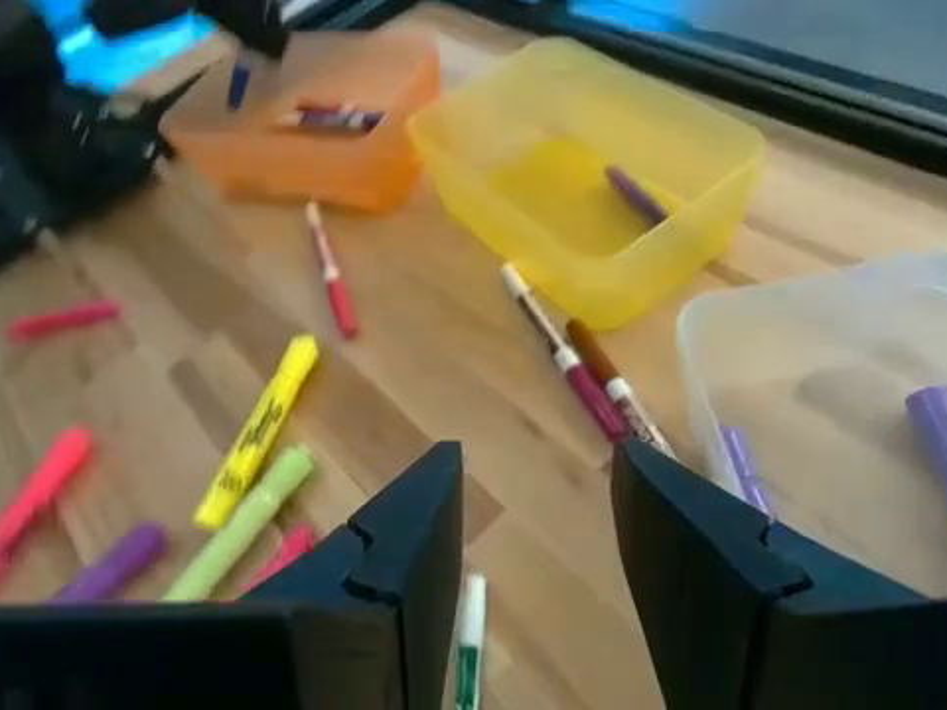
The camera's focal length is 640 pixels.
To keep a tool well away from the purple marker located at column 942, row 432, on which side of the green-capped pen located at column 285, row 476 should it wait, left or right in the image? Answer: left
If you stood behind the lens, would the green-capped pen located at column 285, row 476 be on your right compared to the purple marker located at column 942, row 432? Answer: no
